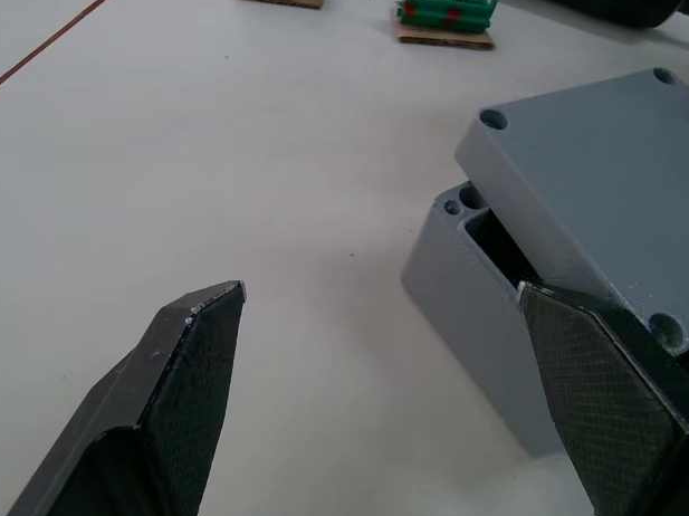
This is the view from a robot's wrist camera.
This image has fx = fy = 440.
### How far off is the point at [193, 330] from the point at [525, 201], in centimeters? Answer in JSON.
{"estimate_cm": 7.9}

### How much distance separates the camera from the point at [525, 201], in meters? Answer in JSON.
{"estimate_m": 0.103}

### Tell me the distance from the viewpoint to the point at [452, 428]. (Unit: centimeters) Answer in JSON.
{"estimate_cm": 13.0}

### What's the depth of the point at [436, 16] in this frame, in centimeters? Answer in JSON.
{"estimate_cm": 21.6}

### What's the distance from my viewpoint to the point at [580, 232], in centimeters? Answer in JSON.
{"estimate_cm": 9.6}

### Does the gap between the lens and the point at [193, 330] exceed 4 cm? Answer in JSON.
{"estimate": true}

